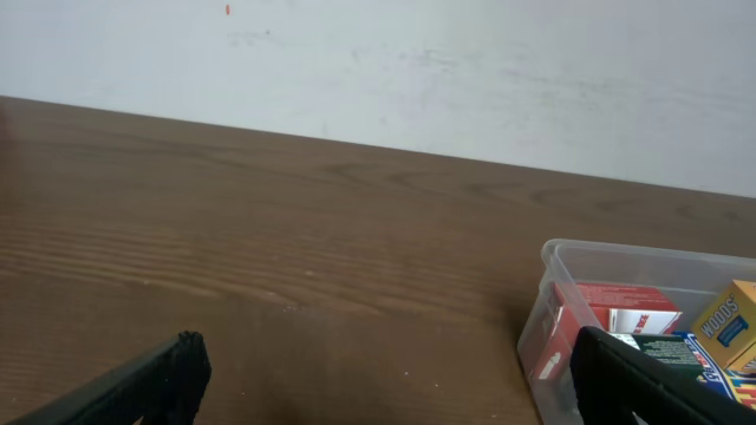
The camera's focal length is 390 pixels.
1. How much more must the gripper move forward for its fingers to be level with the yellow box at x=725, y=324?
About 0.149 m, forward only.
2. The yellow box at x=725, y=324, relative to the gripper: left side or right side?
I'm going with right.
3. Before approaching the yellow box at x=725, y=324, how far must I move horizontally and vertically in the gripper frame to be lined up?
Go 0.258 m to the right and 0.127 m down.
